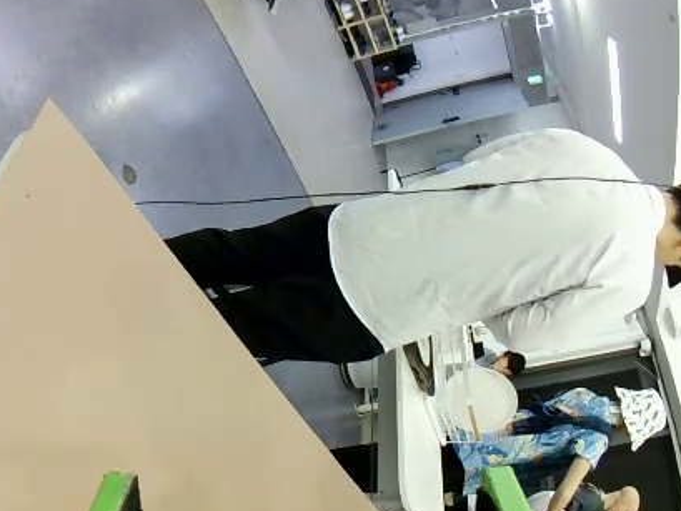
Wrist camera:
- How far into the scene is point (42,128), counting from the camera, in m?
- About 0.377 meters.
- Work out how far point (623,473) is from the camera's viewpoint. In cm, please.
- About 459.7 centimeters.
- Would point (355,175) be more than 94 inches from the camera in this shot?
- Yes.
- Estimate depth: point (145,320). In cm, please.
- About 45.6 centimeters.
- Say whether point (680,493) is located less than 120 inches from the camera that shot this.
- No.
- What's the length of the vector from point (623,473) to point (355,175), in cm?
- About 349.7 centimeters.
